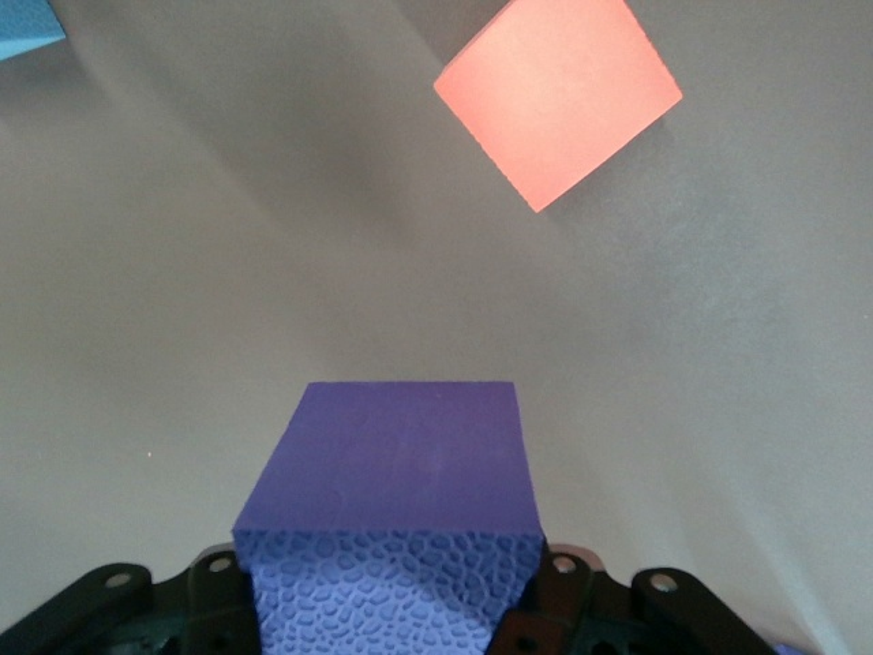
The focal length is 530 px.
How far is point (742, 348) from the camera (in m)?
0.293
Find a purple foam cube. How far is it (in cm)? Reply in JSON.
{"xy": [389, 532], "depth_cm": 9.9}
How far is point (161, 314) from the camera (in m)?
0.319
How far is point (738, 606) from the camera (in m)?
0.424
